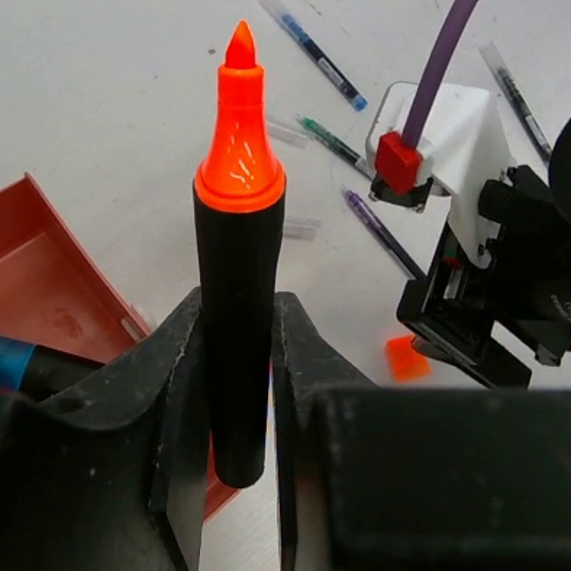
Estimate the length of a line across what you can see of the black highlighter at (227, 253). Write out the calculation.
True size ≈ 1.6 cm
Endpoints: (197, 252), (279, 256)
Size in the image = sqrt((279 - 197)^2 + (256 - 252)^2) = 82 px
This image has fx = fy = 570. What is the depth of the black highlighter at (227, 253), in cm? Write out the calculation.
Depth = focal length * true size / size in the image = 570 * 1.6 / 82 = 11.1 cm
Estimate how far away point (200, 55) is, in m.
0.490
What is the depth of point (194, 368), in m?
0.097
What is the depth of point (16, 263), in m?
0.331
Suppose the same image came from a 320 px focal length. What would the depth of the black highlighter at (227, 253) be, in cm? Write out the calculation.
Depth = focal length * true size / size in the image = 320 * 1.6 / 82 = 6.2 cm
